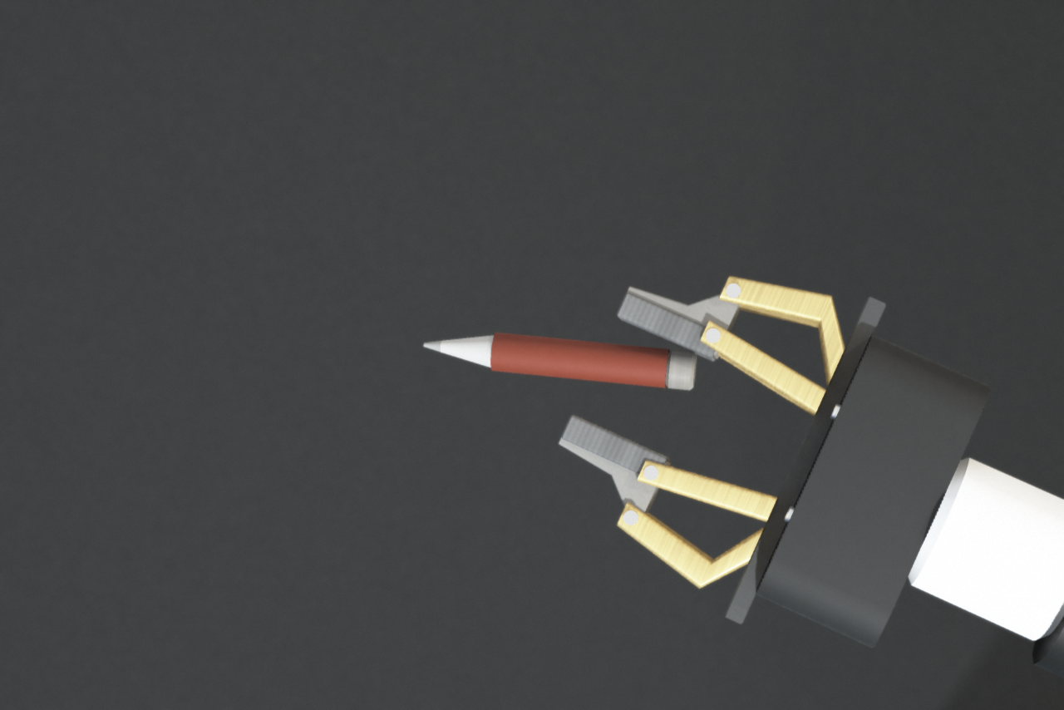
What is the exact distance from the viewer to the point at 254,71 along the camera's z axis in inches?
68.38

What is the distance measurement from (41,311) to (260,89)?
27.3 cm

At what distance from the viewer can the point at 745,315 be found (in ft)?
5.688

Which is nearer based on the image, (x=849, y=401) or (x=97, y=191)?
(x=849, y=401)

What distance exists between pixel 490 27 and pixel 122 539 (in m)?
0.551

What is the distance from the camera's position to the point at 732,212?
173.6 cm

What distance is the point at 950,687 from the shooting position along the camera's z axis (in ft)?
5.666

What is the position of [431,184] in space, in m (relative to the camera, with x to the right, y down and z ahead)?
(-0.088, -0.150, 1.735)

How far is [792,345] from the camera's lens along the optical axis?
5.687ft

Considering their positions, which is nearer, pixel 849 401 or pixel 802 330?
pixel 849 401

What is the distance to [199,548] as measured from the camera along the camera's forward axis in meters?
1.727

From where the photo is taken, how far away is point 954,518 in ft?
1.910

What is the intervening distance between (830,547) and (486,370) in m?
1.148

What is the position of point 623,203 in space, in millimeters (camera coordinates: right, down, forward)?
(81, -133, 1736)

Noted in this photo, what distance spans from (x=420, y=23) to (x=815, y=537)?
121.1cm

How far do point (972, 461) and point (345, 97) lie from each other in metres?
1.206

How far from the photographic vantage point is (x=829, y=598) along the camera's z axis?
59.1cm

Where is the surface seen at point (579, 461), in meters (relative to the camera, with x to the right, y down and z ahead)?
(0.042, 0.093, 1.730)

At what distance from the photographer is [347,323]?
1.732 metres

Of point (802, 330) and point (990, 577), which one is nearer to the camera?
point (990, 577)
